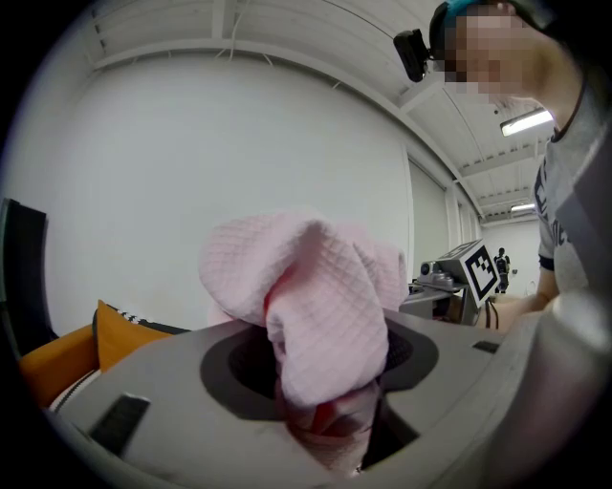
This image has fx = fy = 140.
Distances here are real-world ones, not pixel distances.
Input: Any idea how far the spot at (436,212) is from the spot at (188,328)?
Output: About 111.0in.
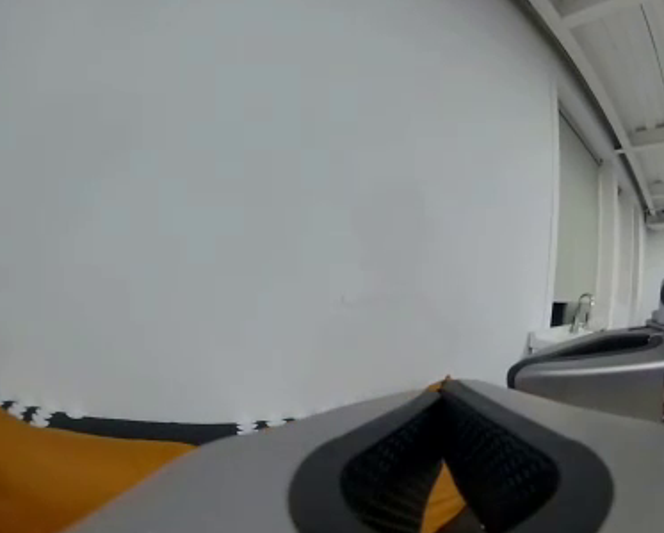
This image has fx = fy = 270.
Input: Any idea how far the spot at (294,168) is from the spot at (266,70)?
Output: About 10.8in.
